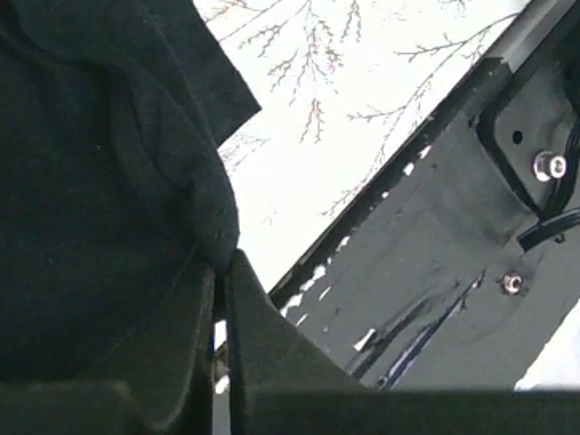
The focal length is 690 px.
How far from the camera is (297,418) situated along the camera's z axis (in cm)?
3.5

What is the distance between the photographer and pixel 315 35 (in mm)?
256

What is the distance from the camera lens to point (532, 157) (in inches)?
12.06

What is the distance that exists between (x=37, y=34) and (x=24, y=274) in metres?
0.071

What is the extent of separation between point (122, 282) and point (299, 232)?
7.6cm

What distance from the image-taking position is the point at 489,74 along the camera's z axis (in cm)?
29.9

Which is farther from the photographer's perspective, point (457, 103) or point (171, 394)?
point (457, 103)

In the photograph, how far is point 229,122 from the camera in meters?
0.240

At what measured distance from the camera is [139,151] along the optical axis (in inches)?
8.16

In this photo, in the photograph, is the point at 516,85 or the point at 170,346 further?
the point at 516,85

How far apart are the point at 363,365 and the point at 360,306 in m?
0.025

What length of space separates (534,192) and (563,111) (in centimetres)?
3.9

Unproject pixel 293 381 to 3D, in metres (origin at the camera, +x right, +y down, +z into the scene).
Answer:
(0.000, 0.019, 0.081)

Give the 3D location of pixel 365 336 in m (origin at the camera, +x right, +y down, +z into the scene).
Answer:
(0.030, 0.048, 0.285)

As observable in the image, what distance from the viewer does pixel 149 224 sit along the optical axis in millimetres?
215

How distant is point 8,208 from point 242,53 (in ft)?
0.320

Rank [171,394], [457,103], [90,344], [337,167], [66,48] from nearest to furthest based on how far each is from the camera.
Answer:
[171,394] < [66,48] < [90,344] < [337,167] < [457,103]

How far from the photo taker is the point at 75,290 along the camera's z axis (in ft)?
0.685

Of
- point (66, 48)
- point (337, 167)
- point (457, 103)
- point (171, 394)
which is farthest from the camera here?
point (457, 103)

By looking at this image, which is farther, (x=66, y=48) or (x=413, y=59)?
(x=413, y=59)

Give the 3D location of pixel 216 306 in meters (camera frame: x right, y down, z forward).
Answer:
(-0.013, 0.015, 0.118)

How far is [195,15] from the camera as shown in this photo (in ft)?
0.742

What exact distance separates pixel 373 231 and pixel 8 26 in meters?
0.158
